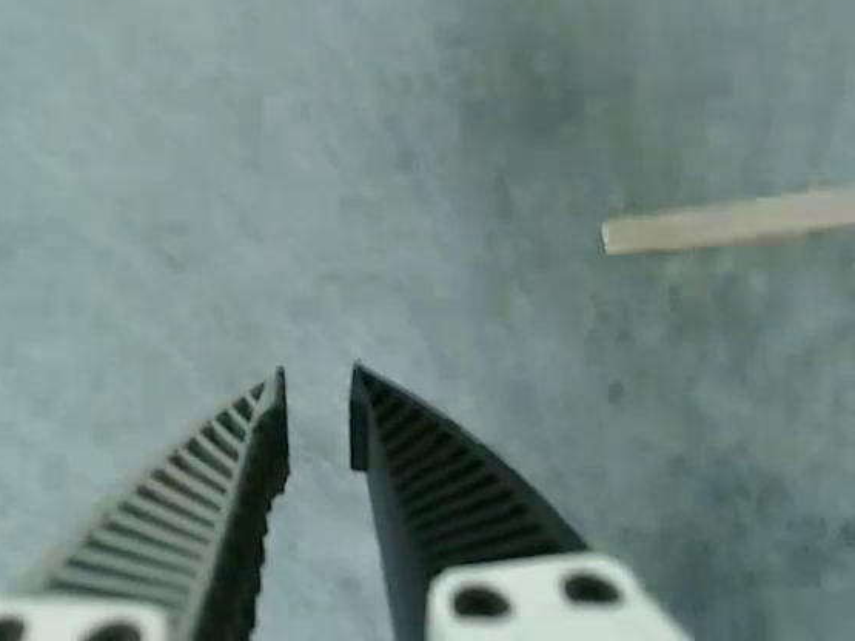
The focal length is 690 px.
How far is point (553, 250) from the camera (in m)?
0.316
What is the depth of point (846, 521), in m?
0.272
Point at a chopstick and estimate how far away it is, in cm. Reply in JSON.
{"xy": [732, 221], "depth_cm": 30.4}
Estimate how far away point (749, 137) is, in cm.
31.1
